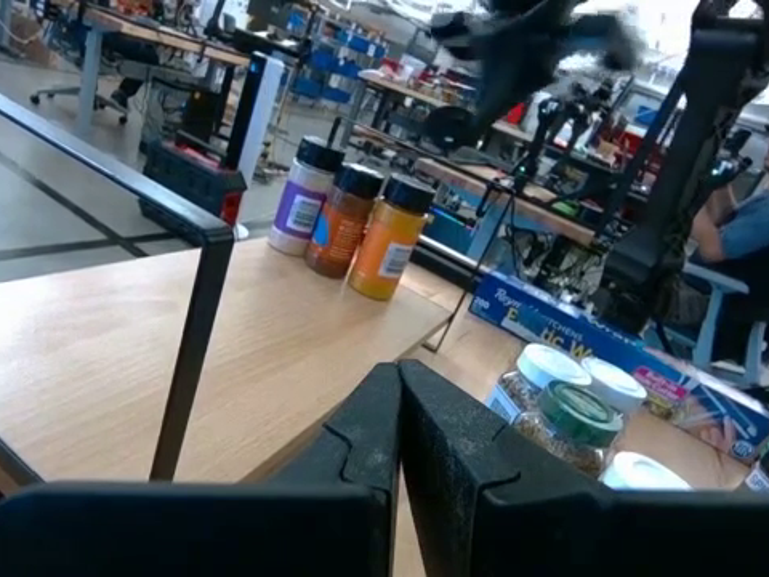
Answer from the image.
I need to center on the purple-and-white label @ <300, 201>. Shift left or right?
left
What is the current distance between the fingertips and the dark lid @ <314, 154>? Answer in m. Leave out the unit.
0.394
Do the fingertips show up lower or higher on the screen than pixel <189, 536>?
higher
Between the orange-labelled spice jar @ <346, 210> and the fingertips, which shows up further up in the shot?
the orange-labelled spice jar @ <346, 210>
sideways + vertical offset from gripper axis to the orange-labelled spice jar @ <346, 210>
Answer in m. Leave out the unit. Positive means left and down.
[0.010, 0.036]
